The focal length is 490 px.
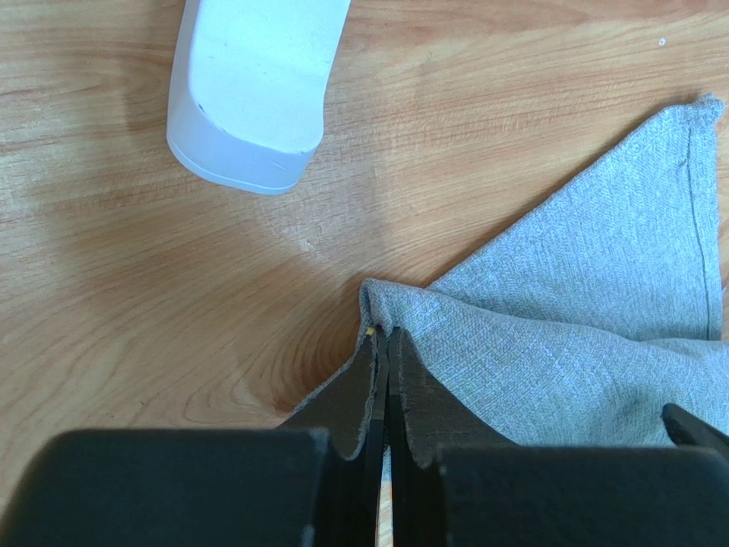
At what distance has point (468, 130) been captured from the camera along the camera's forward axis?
15.3 cm

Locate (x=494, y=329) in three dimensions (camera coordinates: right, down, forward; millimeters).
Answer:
(44, 19, 164)

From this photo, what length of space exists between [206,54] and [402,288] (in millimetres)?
87

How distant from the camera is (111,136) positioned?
0.369 feet

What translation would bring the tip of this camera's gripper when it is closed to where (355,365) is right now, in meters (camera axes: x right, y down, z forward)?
(-0.009, 0.000, -0.040)

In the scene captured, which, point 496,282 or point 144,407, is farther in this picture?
point 496,282

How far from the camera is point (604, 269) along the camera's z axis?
19.8 cm

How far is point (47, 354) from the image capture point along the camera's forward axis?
0.122 meters

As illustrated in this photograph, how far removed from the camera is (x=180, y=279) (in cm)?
13.0

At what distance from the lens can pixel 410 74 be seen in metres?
0.138

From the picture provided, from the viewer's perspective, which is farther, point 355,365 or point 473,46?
point 473,46

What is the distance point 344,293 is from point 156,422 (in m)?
0.064

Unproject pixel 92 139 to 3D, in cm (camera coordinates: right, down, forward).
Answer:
(-6.0, -2.9, 11.1)

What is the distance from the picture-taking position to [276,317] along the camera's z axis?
146 mm

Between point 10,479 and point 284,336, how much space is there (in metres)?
0.077

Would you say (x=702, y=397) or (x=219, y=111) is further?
(x=702, y=397)

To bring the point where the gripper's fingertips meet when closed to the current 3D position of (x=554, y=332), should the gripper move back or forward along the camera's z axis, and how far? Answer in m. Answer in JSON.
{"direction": "forward", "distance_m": 0.026}

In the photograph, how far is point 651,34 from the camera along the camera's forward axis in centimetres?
17.3

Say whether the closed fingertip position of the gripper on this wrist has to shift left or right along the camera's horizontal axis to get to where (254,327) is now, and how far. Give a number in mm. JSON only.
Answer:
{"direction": "left", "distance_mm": 39}

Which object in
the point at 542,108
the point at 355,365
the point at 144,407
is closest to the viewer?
the point at 355,365

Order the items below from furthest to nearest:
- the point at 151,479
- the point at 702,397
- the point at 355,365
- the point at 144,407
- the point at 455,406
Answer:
the point at 702,397 → the point at 144,407 → the point at 355,365 → the point at 455,406 → the point at 151,479

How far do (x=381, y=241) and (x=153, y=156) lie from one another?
0.067 m

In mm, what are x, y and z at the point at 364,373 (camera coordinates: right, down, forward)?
(0, 21, 104)

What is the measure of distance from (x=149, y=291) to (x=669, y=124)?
0.640 ft

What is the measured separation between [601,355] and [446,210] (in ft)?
0.268

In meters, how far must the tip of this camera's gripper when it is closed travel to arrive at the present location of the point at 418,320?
0.013

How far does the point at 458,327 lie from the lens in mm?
159
